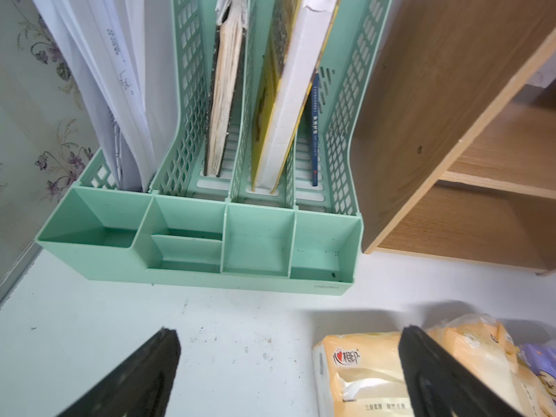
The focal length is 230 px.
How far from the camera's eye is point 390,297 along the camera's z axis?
12.80 inches

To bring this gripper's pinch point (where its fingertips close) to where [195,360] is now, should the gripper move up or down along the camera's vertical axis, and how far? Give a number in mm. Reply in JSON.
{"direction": "down", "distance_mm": 106}

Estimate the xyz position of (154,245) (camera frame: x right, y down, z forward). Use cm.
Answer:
(-14.2, 4.0, 27.9)

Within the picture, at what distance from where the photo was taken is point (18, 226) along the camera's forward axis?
343 mm

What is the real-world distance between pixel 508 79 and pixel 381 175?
0.556 feet

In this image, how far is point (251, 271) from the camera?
0.295 meters

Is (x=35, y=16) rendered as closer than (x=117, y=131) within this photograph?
No

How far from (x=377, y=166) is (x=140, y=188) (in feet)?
1.005

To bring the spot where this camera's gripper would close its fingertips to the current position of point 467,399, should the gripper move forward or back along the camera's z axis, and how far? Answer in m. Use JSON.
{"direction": "back", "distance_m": 0.036}

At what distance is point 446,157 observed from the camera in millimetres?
205

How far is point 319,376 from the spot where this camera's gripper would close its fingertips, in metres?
0.199

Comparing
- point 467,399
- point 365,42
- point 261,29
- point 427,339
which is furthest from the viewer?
point 261,29

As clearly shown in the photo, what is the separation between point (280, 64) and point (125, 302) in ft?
1.022

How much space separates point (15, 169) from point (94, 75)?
0.885 ft

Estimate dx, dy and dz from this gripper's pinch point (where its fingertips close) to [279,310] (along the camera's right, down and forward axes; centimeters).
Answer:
(-0.3, 7.2, 20.5)

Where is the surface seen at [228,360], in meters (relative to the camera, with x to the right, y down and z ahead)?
(-0.054, 0.159, 0.266)

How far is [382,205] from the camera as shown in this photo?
0.311 m

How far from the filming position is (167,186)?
1.017ft

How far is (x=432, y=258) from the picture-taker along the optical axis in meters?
0.361

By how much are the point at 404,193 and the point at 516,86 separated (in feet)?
0.425

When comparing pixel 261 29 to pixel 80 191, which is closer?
pixel 80 191

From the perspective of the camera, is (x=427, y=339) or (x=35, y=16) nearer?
(x=427, y=339)

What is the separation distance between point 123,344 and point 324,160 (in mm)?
397

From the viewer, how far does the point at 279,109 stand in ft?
0.891

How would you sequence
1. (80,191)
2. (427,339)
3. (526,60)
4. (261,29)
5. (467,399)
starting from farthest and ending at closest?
(261,29) > (80,191) > (526,60) > (427,339) > (467,399)

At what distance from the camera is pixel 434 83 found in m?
0.224

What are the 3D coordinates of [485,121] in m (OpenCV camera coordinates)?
(0.167, -0.065, 0.176)
